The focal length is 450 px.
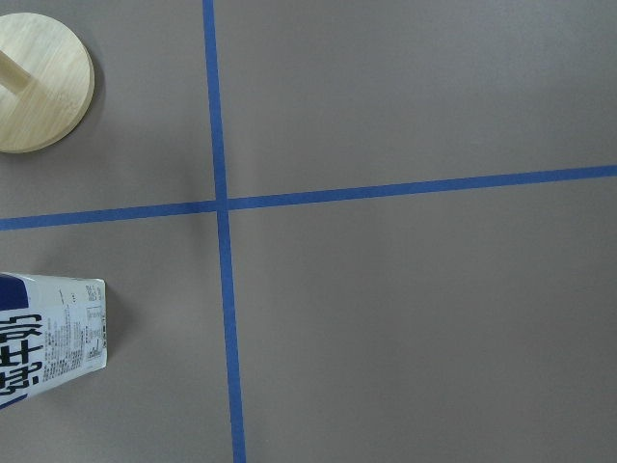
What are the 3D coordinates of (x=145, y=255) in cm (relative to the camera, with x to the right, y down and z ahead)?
(-13.8, 1.8, 37.8)

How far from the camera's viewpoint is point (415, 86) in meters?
0.402

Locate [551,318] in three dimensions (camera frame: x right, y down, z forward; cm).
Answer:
(20.5, 7.2, 37.8)

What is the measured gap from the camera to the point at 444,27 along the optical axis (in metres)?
0.410

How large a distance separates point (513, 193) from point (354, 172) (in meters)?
0.140

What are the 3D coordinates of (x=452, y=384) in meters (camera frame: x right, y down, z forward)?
(0.118, 0.124, 0.370)

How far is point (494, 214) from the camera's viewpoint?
389 millimetres

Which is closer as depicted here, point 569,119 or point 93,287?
point 93,287

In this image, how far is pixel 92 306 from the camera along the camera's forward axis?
0.341m

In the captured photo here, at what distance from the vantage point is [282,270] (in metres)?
0.379

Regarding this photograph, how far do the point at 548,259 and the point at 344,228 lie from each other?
0.580 ft

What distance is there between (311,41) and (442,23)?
122mm

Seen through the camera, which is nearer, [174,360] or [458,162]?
[174,360]

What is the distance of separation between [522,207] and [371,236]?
0.134 meters

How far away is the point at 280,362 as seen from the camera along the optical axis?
36.9 centimetres

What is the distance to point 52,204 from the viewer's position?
1.251 feet

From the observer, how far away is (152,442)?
35.9 centimetres

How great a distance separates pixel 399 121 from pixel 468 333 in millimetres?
192

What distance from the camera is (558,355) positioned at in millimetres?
375

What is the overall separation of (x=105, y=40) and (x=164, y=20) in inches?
2.17

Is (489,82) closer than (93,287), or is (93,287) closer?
(93,287)
